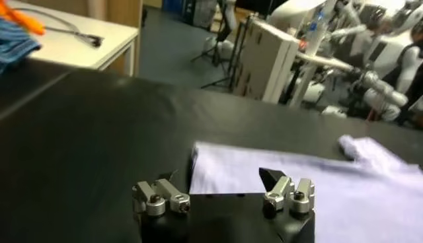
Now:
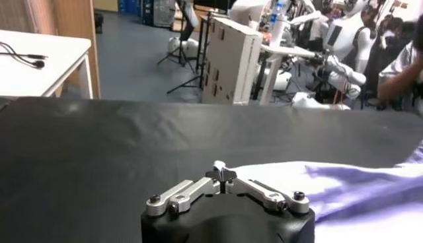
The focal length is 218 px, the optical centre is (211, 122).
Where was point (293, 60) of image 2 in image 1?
[328, 72]
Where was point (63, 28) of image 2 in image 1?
[114, 17]
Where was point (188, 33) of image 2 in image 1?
[224, 35]
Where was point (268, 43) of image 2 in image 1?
[304, 51]
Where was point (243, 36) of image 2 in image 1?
[280, 41]
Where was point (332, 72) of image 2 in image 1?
[369, 89]
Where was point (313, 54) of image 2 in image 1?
[351, 67]
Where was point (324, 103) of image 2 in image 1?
[355, 117]
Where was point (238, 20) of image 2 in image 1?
[276, 26]
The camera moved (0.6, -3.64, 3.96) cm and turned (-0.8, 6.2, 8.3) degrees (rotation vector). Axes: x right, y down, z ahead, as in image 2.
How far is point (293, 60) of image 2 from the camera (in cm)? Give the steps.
In image 1: (328, 72)
Lens distortion: small
Without the rotation = (328, 72) rotated by (0.8, -6.2, -8.3) degrees = (292, 57)
Parallax in y = 57 − 60 = -3 px, too small to triangulate
Depth by eye ≈ 217.5 cm
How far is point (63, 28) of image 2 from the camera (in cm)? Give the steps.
In image 1: (114, 17)
Lens distortion: small
Without the rotation = (114, 17) rotated by (0.8, -6.2, -8.3) degrees = (68, 25)
Parallax in x = 68 − 63 = 5 px, too small to triangulate
Depth by eye ≈ 177.3 cm
